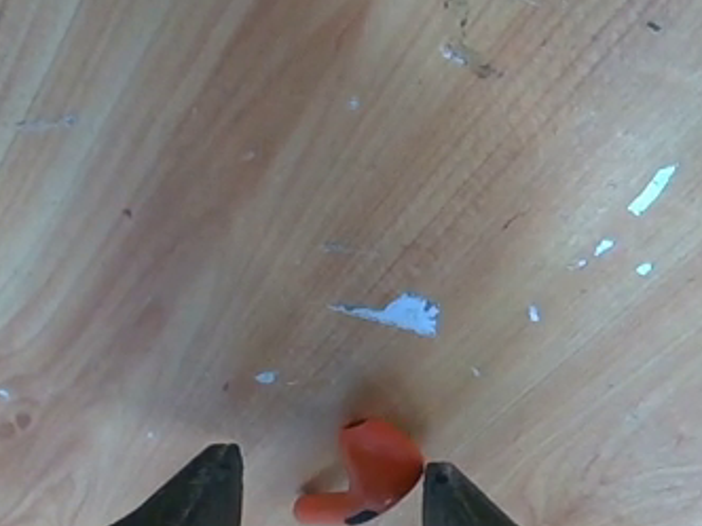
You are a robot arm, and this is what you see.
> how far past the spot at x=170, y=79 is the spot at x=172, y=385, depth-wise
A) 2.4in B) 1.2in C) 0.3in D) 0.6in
B
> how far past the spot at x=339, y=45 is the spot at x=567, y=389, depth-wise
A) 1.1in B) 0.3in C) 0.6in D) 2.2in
A
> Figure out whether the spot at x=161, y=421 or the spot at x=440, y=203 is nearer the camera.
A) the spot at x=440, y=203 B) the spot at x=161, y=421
A
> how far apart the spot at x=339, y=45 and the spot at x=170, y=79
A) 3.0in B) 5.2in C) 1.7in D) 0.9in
D
